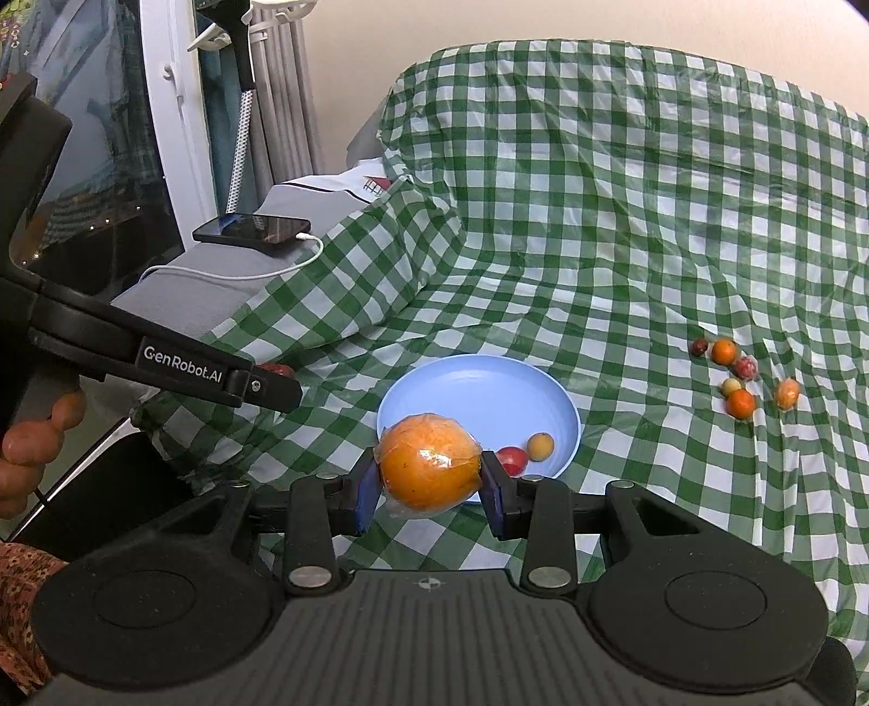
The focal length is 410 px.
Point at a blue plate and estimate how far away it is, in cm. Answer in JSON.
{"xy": [505, 401], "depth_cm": 43.2}
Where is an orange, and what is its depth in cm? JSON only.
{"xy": [427, 456], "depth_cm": 12.3}
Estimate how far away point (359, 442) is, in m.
0.398
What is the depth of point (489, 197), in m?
0.682
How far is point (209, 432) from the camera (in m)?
0.333
